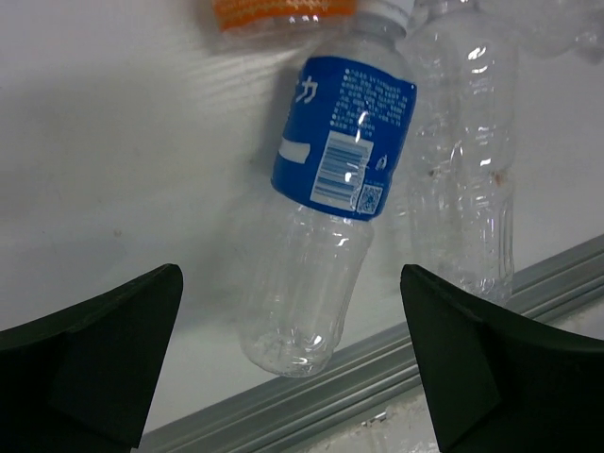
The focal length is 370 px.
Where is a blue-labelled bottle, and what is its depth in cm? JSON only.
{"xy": [353, 103], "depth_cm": 16.4}
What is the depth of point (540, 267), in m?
0.332
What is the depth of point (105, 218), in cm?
20.2
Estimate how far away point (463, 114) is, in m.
0.252
